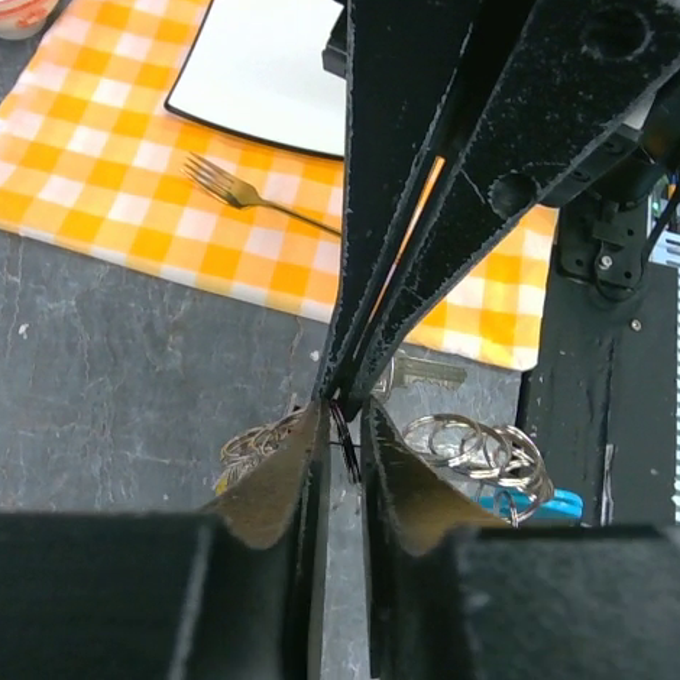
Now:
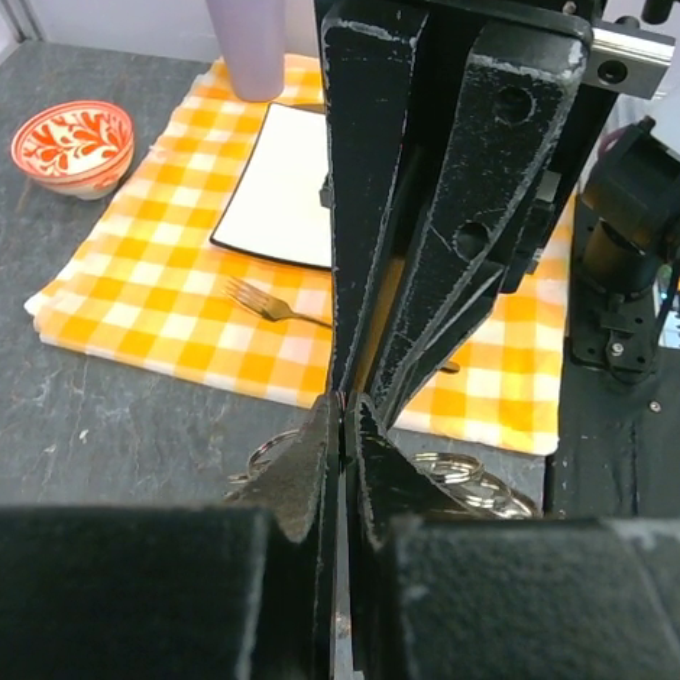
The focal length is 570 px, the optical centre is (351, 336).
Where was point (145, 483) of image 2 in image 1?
[97, 386]
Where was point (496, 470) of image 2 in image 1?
[473, 386]
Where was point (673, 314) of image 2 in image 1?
[665, 228]
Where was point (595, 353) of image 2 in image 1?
[583, 265]
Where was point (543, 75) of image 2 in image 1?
moved
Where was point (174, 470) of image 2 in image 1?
[129, 372]
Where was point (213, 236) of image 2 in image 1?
[168, 101]
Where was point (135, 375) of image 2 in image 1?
[80, 263]
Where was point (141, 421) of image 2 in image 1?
[89, 316]
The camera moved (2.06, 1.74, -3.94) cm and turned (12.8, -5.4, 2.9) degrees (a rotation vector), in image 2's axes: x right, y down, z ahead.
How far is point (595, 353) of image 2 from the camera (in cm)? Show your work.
Same point in image 1: (583, 265)
Lens distortion: small
Without the rotation = (583, 265) rotated by (-12.8, 5.4, -2.9) degrees = (646, 379)
Parallax in x = 646 - 595 = 51 px
Pixels from centre = 646 - 351 = 295 px
Depth = (focal length · move right - pixels from centre · move ahead) / parallax = (570 · 2.06 - 295 · (-3.94)) / 51 = (1174.2 - (-1162.3)) / 51 = 2336.5 / 51 = 45.8 cm
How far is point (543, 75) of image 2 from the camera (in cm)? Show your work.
Same point in image 1: it moved, so can't triangulate
Estimated depth ≈ 10.6 cm
